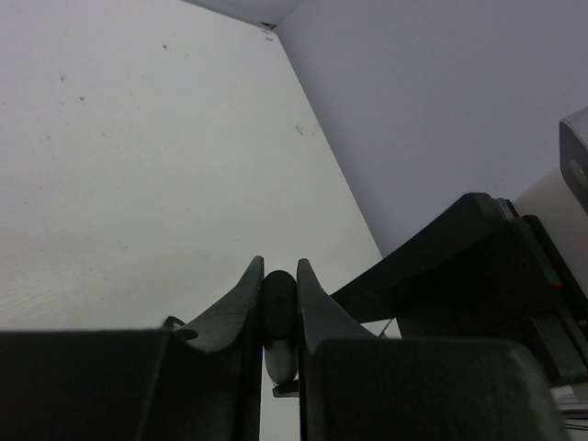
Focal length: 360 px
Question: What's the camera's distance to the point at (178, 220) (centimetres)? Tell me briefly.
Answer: 44.6 cm or so.

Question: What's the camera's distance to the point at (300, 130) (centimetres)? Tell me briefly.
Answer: 76.3 cm or so.

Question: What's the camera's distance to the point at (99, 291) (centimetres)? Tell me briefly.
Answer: 34.6 cm or so.

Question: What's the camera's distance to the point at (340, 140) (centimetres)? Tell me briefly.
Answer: 86.0 cm or so.

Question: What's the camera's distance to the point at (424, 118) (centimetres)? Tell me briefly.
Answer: 75.5 cm or so.

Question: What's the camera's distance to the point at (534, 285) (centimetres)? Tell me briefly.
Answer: 13.0 cm or so.

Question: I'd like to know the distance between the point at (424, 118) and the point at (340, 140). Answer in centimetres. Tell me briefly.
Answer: It's about 19.7 cm.

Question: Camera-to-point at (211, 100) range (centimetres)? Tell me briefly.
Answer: It's about 57.9 cm away.

